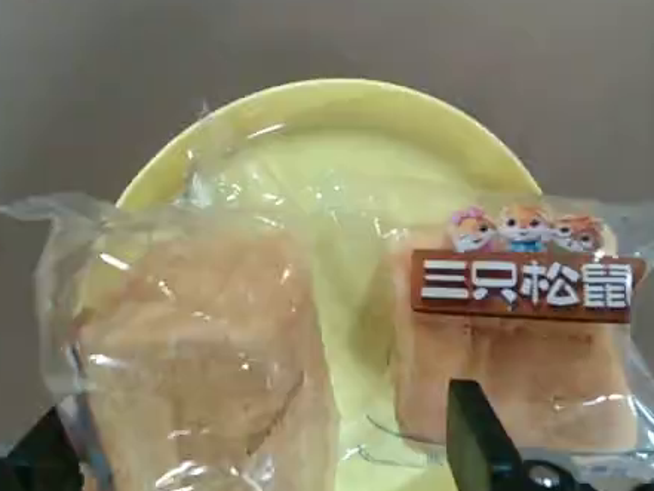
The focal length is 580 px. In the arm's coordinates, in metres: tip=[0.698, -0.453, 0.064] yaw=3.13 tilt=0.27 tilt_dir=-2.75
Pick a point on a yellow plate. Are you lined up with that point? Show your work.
Yellow plate: at (374, 129)
Going straight down, the gripper lands at: (282, 387)
Error right in the picture ≈ 0.045 m
Error up in the picture ≈ 0.076 m
Picture right, in the arm's axes = (cos(yaw), sin(yaw)) = (cos(3.13), sin(3.13)) = (-1.000, 0.012)
Picture up, in the arm's axes = (-sin(yaw), cos(yaw)) = (-0.012, -1.000)
Move = error right · picture right + error up · picture up = 0.045 · (-1.000, 0.012) + 0.076 · (-0.012, -1.000) = (-0.046, -0.075) m
Target = tip + move = (0.698, -0.453) + (-0.046, -0.075) = (0.652, -0.528) m
Length of the move = √((-0.046)² + (-0.075)²) = 0.088 m
Lined up (within 0.02 m)? 0.088 ≥ 0.02, so no
